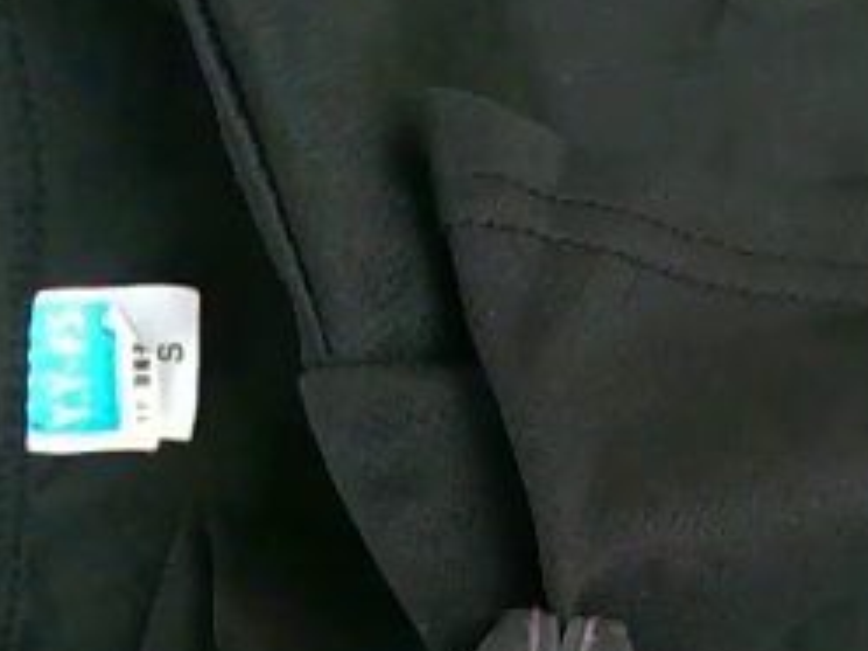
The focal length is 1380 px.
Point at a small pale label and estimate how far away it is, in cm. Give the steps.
Location: (103, 369)
Edges: (29, 369), (197, 369)
Size in pixels = 197 − 29 = 168 px
Physical size ≈ 2.4 cm
Distance from the camera = focal length × physical size ÷ size in pixels = 1380 × 2.4 ÷ 168 = 19.7 cm
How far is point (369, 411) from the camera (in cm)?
18.6
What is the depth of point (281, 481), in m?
0.22
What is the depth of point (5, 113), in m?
0.20
